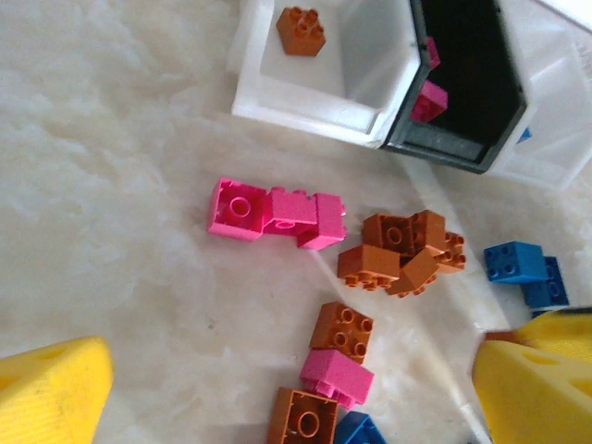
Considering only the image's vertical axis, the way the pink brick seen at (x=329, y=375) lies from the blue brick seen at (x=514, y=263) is down.
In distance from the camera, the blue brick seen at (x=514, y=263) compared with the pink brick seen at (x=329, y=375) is farther.
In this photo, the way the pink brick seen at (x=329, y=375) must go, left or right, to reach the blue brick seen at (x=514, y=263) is right.
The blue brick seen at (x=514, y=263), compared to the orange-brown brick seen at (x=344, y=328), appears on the right side in the image.
